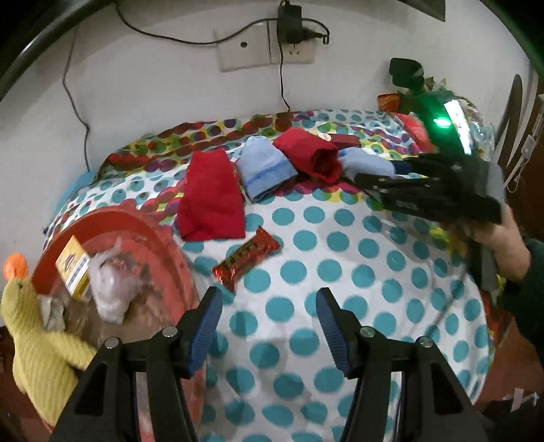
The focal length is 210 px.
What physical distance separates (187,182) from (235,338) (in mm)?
160

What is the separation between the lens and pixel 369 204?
230 millimetres

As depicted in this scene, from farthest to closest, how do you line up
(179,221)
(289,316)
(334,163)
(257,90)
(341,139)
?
(257,90) > (341,139) > (334,163) > (179,221) > (289,316)

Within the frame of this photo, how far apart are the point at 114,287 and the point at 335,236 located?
223 millimetres

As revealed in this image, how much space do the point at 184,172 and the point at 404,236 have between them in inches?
12.07

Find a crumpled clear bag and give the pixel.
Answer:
(109, 289)

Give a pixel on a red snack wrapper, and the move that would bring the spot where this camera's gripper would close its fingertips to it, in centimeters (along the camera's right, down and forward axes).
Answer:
(247, 258), offset (-1.9, -1.3, 5.4)

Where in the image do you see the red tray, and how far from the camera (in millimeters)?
[160,235], 175 millimeters

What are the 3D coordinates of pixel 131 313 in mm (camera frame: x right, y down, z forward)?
(-139, 81, 168)

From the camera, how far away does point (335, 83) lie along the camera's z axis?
32.3 cm

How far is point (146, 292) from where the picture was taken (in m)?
0.181

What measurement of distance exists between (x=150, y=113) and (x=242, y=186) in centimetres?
22.4

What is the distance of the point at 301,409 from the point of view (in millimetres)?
119

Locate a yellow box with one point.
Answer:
[73, 269]

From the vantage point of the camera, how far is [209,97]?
28.8 cm

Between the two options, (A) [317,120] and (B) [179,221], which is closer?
(B) [179,221]

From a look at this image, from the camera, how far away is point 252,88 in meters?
0.299

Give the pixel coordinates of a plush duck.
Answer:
(37, 354)

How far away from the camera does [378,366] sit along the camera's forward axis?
5.4cm

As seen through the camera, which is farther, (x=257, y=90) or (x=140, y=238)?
(x=257, y=90)

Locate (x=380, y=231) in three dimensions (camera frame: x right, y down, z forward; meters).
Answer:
(0.124, -0.004, 0.208)

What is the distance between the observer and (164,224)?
222 millimetres
